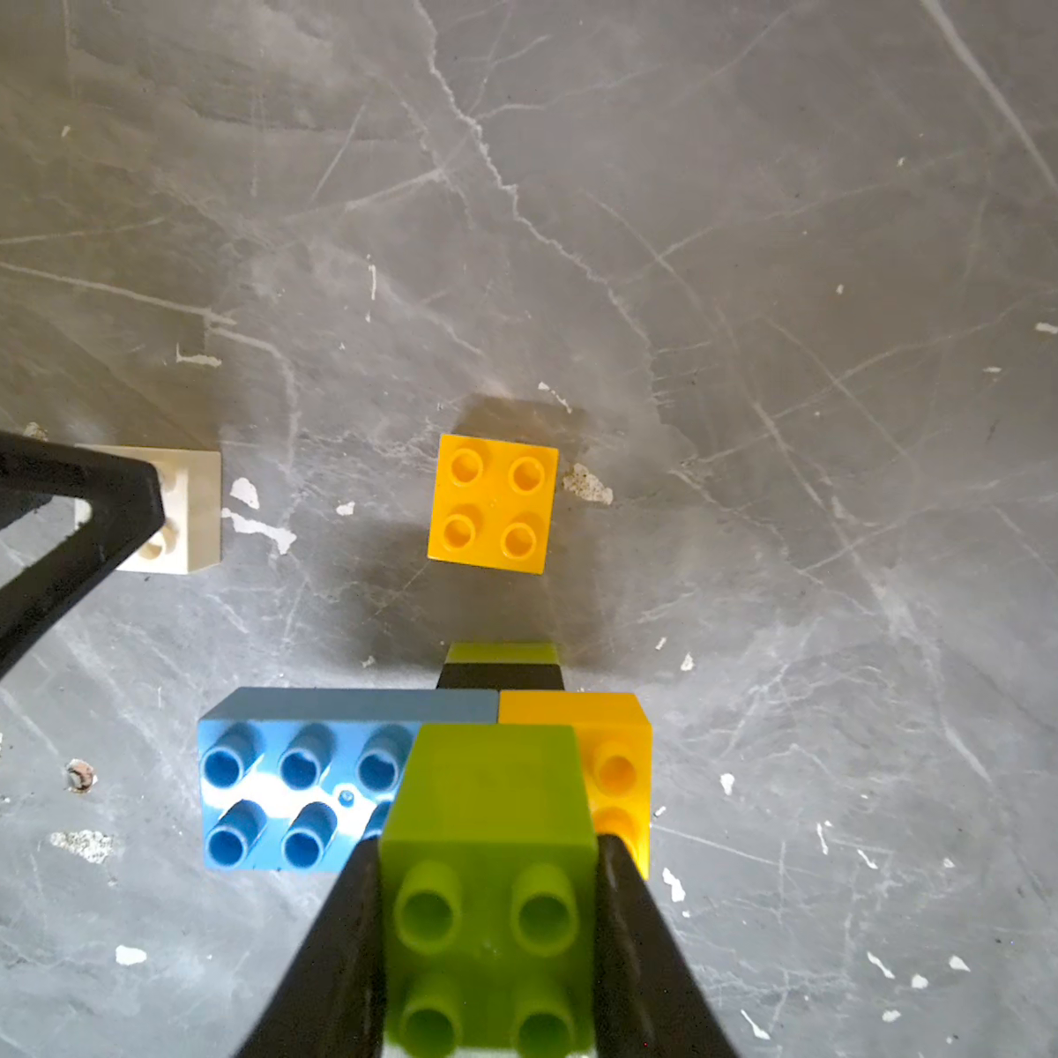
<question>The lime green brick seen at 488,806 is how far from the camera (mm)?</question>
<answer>roughly 85 mm</answer>
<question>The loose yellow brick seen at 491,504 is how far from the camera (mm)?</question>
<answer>roughly 139 mm</answer>
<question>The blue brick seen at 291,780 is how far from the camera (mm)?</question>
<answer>roughly 117 mm</answer>
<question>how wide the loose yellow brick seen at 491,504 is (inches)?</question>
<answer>roughly 1.1 in</answer>
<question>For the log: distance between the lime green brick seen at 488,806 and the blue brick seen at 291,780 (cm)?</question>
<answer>roughly 5.2 cm</answer>
